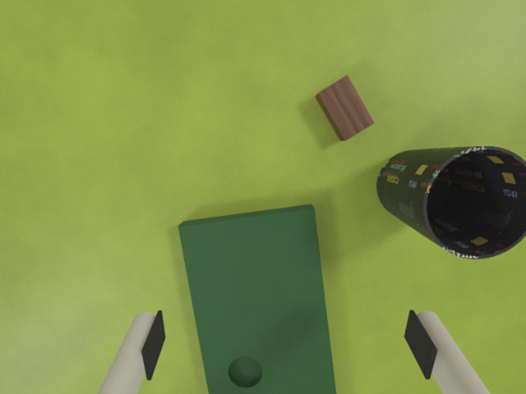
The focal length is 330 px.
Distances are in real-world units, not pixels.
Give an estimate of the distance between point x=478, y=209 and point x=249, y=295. 13 cm
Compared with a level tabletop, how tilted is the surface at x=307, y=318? 0°
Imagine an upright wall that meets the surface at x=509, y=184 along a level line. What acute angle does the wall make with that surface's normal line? 88°
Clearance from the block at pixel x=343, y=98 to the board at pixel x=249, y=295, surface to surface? 4 cm
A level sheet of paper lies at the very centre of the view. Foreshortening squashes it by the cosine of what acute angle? 9°
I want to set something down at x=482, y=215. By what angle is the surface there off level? 88°
